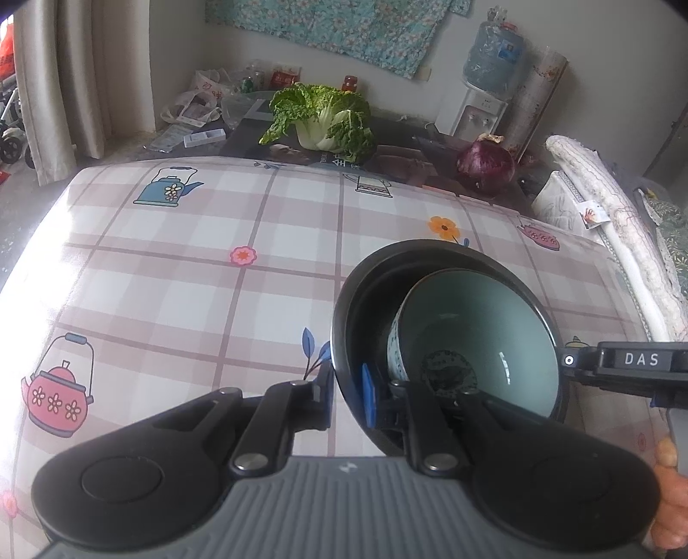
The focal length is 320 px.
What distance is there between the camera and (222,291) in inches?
8.90

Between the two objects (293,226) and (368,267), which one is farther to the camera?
(293,226)

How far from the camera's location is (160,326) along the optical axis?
19.8 centimetres

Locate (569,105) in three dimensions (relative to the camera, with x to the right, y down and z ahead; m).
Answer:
(1.427, -1.209, 1.412)

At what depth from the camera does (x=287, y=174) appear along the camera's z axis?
33.0 cm

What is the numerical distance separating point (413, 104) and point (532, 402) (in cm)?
195.4

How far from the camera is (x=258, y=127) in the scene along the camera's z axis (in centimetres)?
47.6

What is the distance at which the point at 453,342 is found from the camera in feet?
0.67

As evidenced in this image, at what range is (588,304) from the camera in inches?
12.27

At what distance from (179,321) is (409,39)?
1862 mm

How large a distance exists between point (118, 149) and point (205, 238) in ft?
4.50

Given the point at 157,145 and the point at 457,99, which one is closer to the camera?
the point at 157,145

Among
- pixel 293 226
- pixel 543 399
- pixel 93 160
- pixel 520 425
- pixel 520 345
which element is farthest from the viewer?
pixel 93 160

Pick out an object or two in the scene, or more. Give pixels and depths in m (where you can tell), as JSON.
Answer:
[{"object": "checked tablecloth", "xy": [171, 257], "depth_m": 0.234}, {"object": "dark metal bowl", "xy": [366, 283], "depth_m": 0.193}, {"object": "leafy cabbage", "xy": [323, 120], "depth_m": 0.408}, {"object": "water dispenser", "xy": [481, 86]}, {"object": "red onion", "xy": [486, 165], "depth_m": 0.441}, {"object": "pale green ceramic bowl", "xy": [468, 339], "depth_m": 0.205}]

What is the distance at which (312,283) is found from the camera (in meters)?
0.25

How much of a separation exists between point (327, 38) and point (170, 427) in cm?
190.9

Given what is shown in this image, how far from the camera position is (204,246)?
0.812 feet

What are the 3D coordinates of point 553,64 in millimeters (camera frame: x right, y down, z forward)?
(1160, -1288, 1161)
